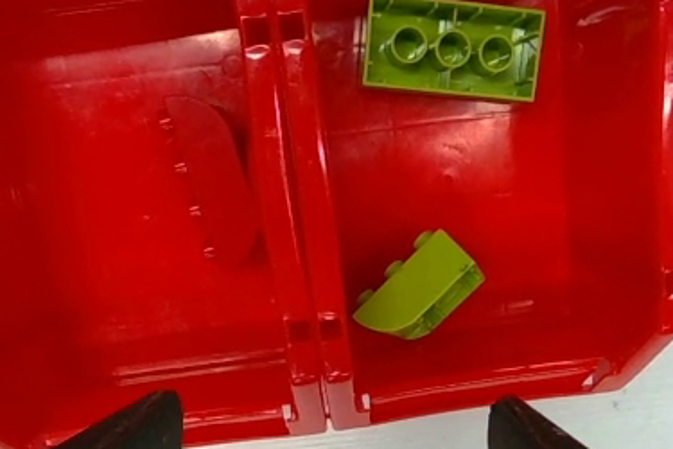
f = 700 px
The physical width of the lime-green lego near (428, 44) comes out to 3.1 cm.
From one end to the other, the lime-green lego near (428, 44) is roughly 6.3 cm.
